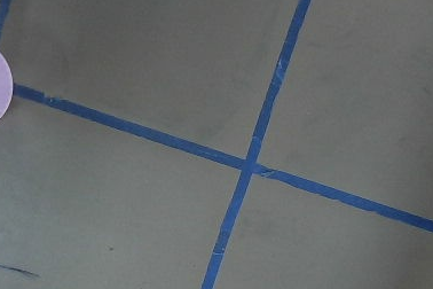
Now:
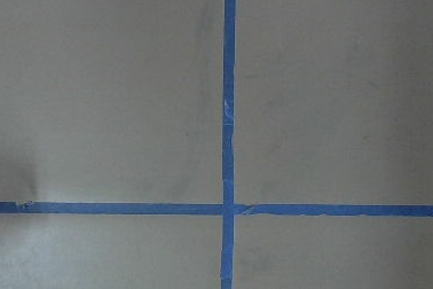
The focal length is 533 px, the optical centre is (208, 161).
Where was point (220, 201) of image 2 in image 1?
[243, 156]
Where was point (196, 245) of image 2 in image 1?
[206, 191]
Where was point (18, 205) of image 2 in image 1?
[46, 97]
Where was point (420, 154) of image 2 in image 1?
out of view
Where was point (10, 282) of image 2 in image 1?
[16, 170]
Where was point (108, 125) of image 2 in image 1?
[158, 47]
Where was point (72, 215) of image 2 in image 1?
[96, 124]
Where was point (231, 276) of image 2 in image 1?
[231, 231]
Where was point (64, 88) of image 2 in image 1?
out of view
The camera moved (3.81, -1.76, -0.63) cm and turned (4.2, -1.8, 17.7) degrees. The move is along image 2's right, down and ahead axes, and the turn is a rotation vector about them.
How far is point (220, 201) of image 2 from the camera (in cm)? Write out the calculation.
Same point in image 1: (243, 156)
Lens distortion: small
With the camera's turn undone = (243, 156) rotated by (-4.2, 1.8, -17.7) degrees = (262, 182)
Shift in x = 262 - 220 = 42 px
Pixels from centre = 262 - 208 = 54 px
Depth = (focal length · move right - pixels from centre · move ahead) / shift = (533 · 3.81 - 54 · (-0.63)) / 42 = (2030.73 - (-34.02)) / 42 = 2064.75 / 42 = 49.2 cm
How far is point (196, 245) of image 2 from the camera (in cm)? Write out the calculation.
Same point in image 1: (206, 191)
Lens distortion: small
With the camera's turn undone = (206, 191) rotated by (-4.2, 1.8, -17.7) degrees = (238, 226)
Shift in x = 238 - 196 = 42 px
Pixels from centre = 238 - 208 = 30 px
Depth = (focal length · move right - pixels from centre · move ahead) / shift = (533 · 3.81 - 30 · (-0.63)) / 42 = (2030.73 - (-18.9)) / 42 = 2049.63 / 42 = 48.8 cm
